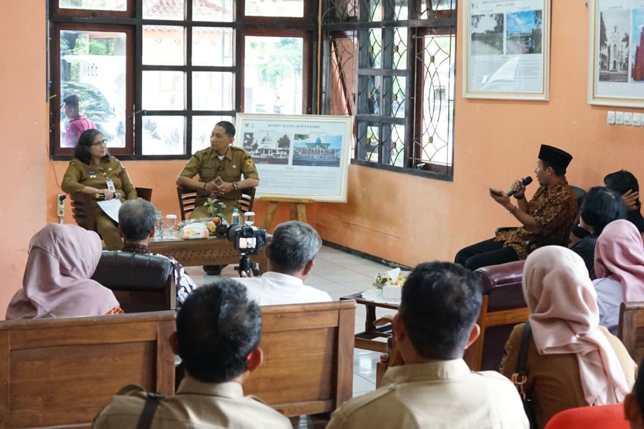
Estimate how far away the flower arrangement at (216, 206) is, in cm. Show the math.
Opposite edges: (203, 205), (225, 205)
True span ≈ 18.2 cm
Span in the image = 225 − 203 = 22 px
Focal length ≈ 900 px
Distance = focal length × true span / span in the image = 900 × 18.2 / 22 = 744.5 cm
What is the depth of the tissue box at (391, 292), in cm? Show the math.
Opposite edges: (382, 292), (401, 292)
True span ≈ 10.4 cm
Span in the image = 401 − 382 = 19 px
Distance = focal length × true span / span in the image = 900 × 10.4 / 19 = 492.6 cm
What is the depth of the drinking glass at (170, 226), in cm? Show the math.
Opposite edges: (171, 214), (169, 238)
True span ≈ 18.6 cm
Span in the image = √((171 − 169)² + (238 − 214)²) = 24 px
Distance = focal length × true span / span in the image = 900 × 18.6 / 24 = 697.5 cm
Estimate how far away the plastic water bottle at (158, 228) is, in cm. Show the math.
Opposite edges: (159, 211), (158, 241)
True span ≈ 22.5 cm
Span in the image = √((159 − 158)² + (241 − 211)²) = 30 px
Distance = focal length × true span / span in the image = 900 × 22.5 / 30 = 675.0 cm
